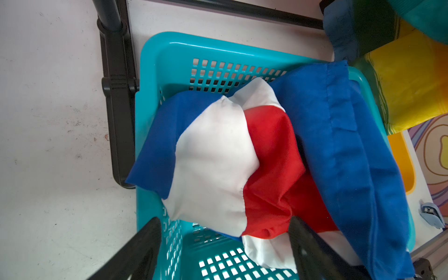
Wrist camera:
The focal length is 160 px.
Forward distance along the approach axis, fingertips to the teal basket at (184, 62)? 5.0 inches
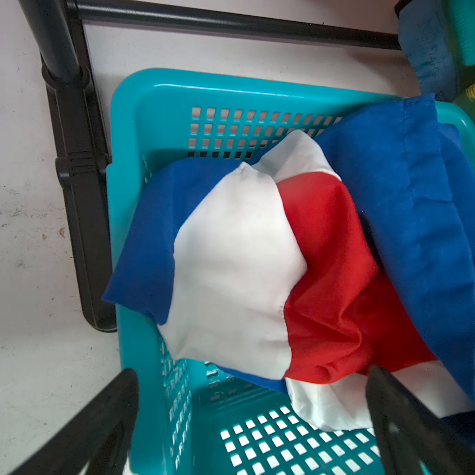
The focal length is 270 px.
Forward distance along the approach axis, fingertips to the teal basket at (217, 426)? 2.4 inches
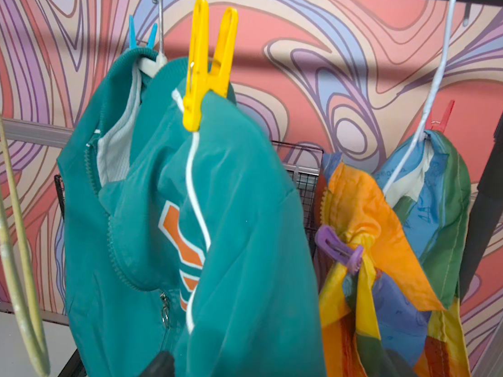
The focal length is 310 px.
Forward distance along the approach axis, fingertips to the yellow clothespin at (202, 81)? 3.5 inches
